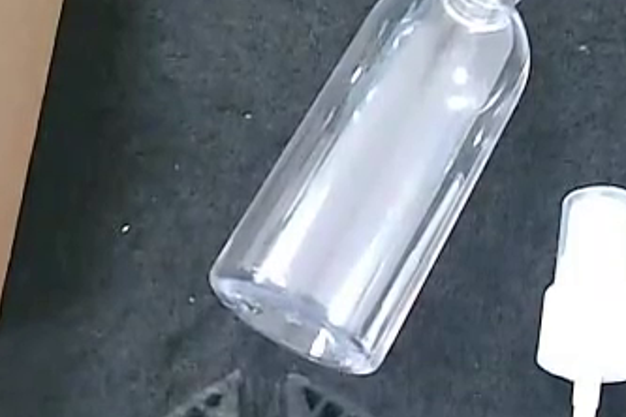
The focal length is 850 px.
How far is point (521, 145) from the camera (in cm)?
21.9
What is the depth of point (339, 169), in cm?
18.8
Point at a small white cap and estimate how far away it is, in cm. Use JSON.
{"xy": [594, 301], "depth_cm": 18.7}
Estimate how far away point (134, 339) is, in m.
0.208
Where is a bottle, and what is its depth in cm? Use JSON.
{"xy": [331, 252], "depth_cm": 18.0}
